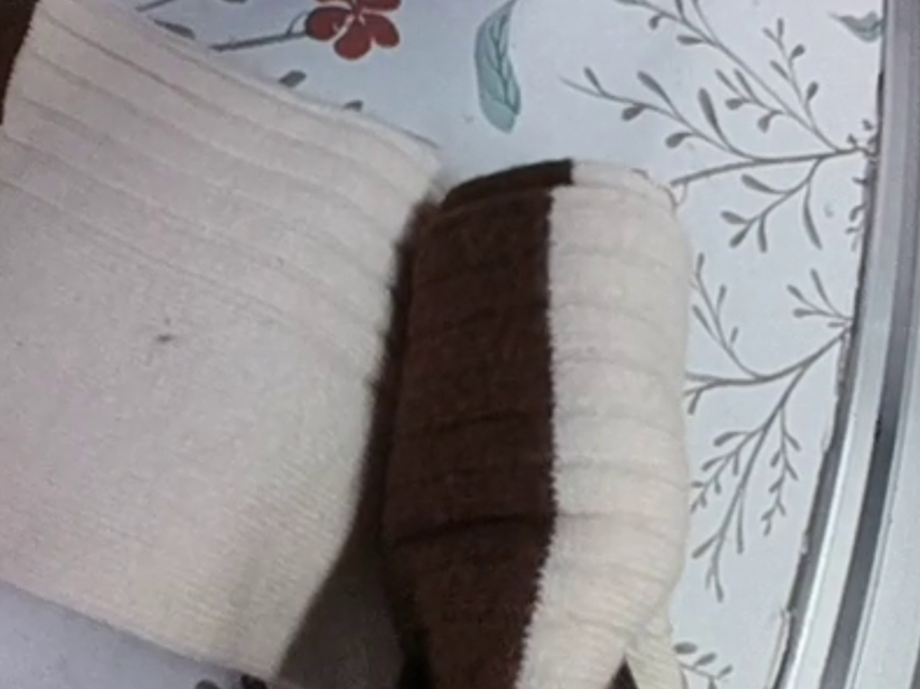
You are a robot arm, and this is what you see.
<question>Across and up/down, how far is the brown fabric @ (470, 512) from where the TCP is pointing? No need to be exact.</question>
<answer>left 0.00 m and up 0.03 m</answer>
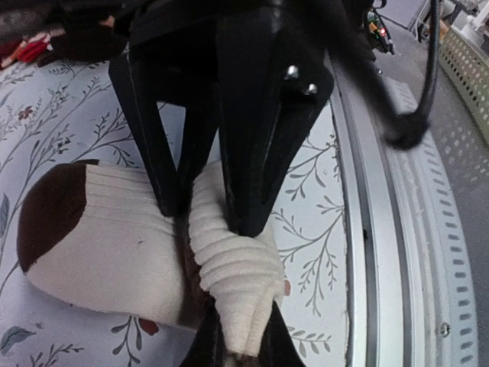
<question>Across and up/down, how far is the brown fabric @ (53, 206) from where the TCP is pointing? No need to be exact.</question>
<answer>left 0.09 m and up 0.03 m</answer>
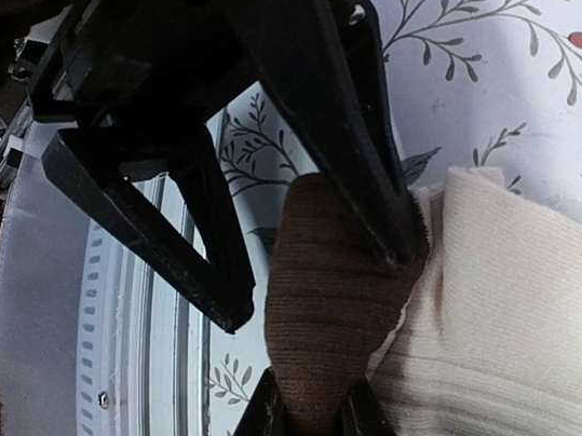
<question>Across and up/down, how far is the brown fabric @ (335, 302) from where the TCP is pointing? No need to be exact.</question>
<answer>right 0.00 m and up 0.03 m</answer>
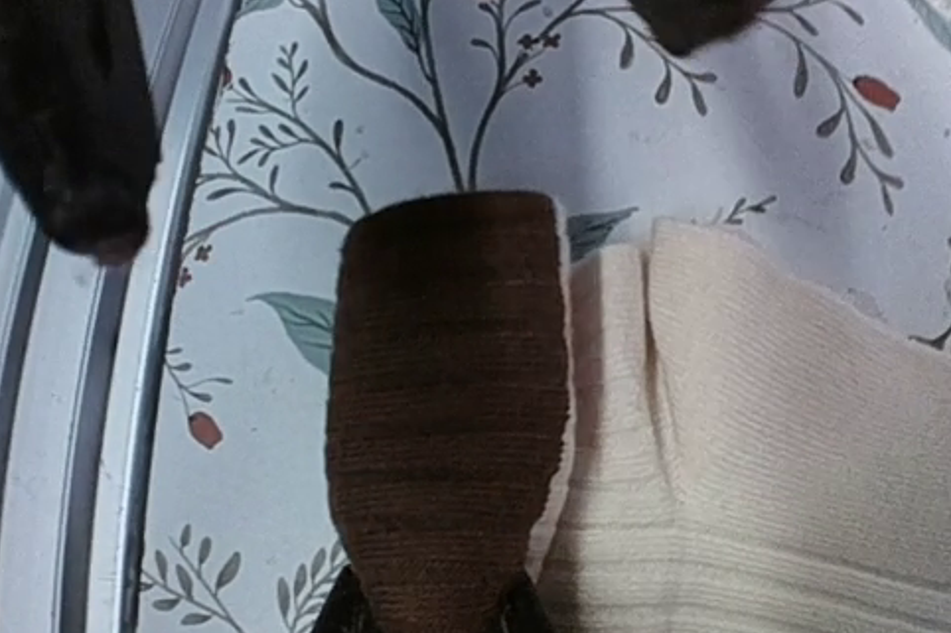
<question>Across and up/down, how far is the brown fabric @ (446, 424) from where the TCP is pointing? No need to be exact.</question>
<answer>right 0.00 m and up 0.03 m</answer>
